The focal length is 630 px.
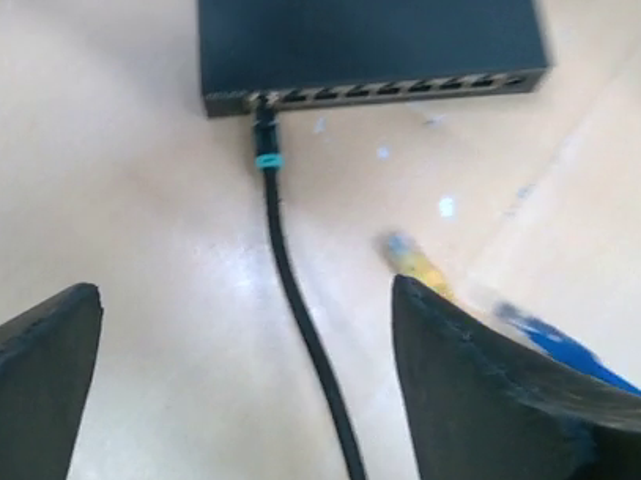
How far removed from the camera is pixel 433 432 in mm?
122

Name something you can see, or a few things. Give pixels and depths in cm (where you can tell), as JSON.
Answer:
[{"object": "teal band", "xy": [268, 161]}, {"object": "small flat black switch box", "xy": [374, 22], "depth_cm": 28.0}]

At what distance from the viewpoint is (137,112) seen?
0.292 meters

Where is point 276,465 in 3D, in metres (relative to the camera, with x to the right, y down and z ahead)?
(-0.018, 0.091, 0.253)

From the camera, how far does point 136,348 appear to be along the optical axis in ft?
0.864

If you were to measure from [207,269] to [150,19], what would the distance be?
13.4 cm

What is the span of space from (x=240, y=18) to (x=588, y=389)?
23.8 centimetres

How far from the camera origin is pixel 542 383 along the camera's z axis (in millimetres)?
88

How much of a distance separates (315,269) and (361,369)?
4.6cm

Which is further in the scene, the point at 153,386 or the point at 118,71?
the point at 118,71

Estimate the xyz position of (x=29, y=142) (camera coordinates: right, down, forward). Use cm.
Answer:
(-14.0, -4.7, 28.6)

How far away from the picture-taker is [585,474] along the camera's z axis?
2.60 inches

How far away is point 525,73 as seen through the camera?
0.906 feet

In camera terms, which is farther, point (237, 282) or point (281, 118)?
point (281, 118)

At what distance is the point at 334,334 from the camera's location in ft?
0.879

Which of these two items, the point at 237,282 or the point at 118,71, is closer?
the point at 237,282

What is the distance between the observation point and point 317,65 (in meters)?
0.274

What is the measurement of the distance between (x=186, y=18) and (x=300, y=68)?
76mm
